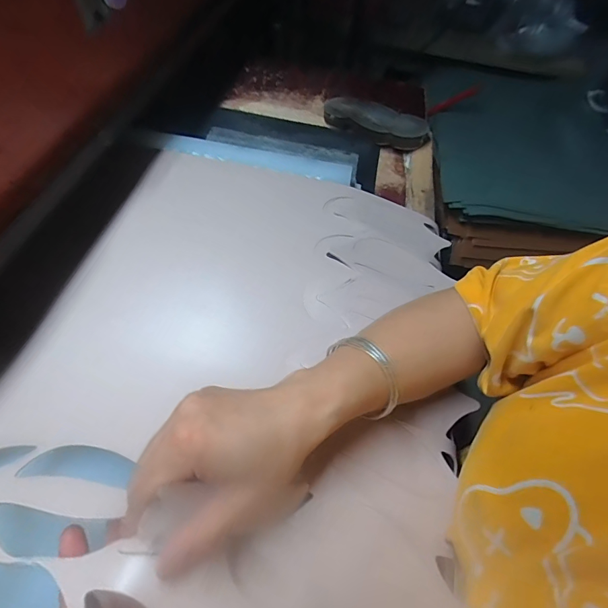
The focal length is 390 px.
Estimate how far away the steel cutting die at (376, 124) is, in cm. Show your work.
Opposite edges: (324, 105), (429, 140)
Real size ≈ 20.2 cm
Size in pixels = √((429 − 324)² + (140 − 105)²) = 111 px
Distance = focal length × real size ÷ size in pixels = 390 × 20.2 ÷ 111 = 71.0 cm
